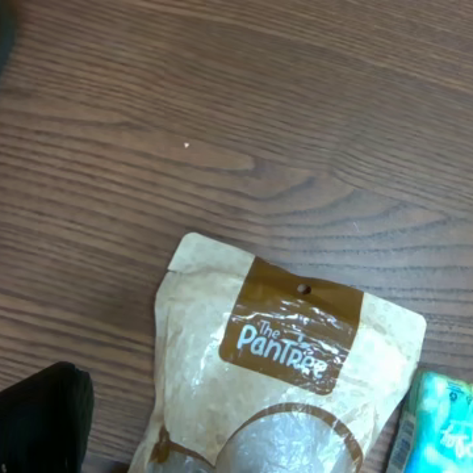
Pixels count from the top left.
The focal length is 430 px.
If the small teal packet located at <450, 442> should be pushed toward the brown Pantree pouch, do the fingers go on its left or right side in the camera image?
=> Right
To push the brown Pantree pouch toward the small teal packet located at <450, 442>, should I put my hand on the left or right side of the brown Pantree pouch, as seen from the camera?
=> Left
